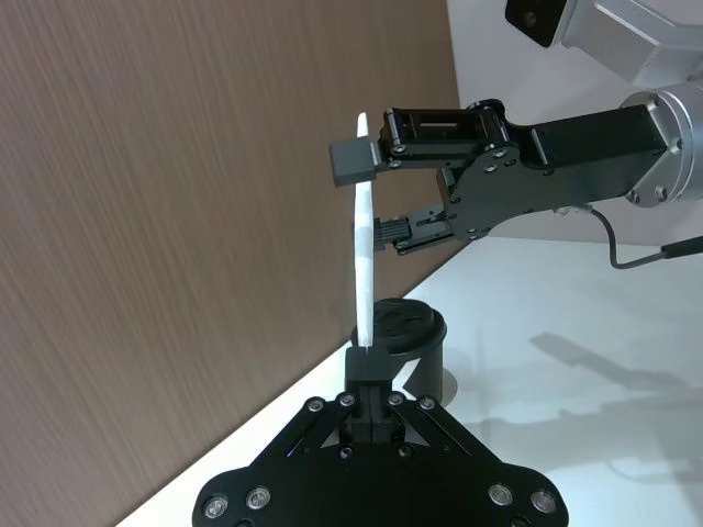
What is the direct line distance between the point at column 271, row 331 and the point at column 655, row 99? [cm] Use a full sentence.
A straight line from the point at column 271, row 331 to the point at column 655, row 99 would be 41.2 centimetres long.
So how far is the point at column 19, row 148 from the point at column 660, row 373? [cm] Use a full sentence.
The real-world distance between the point at column 19, row 148 and the point at column 660, row 373 is approximately 59.0 centimetres.
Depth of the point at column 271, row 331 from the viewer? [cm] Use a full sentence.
The point at column 271, row 331 appears at a camera distance of 50.2 centimetres.
